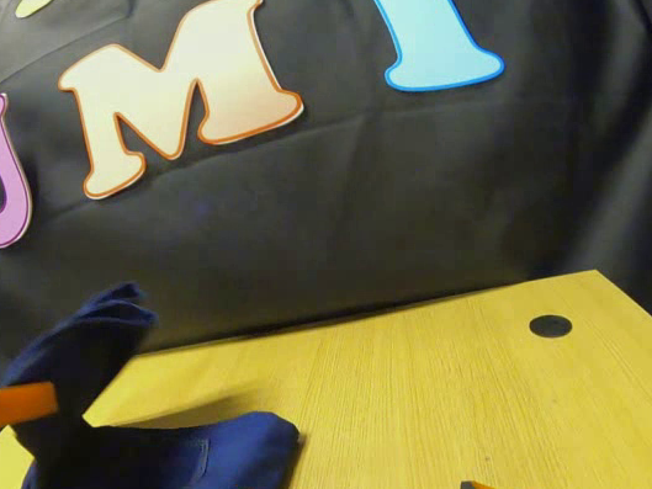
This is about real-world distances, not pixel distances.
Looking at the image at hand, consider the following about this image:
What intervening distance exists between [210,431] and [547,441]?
1.104 ft

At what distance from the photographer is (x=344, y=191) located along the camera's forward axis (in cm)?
54.4

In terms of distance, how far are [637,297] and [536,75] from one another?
1.479 feet

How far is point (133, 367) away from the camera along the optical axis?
0.642m

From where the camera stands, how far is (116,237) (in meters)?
0.586

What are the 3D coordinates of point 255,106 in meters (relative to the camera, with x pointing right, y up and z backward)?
(-0.100, 0.228, -0.529)

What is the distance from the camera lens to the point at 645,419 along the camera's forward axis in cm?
23.6

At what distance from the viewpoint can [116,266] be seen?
0.601m

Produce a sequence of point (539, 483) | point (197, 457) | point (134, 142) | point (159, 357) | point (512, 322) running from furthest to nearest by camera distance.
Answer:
1. point (159, 357)
2. point (134, 142)
3. point (512, 322)
4. point (197, 457)
5. point (539, 483)

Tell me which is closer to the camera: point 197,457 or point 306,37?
point 197,457

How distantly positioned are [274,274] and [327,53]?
0.379 m

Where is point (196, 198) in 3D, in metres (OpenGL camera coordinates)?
(-0.189, 0.083, -0.563)

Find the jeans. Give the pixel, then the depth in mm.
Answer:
(147, 479), 290 mm

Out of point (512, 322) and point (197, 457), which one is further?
point (512, 322)

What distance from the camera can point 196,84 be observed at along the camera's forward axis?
52.8 cm

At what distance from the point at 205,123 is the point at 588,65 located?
0.583 meters

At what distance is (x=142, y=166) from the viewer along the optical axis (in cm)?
55.6

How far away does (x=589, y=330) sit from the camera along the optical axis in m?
0.396
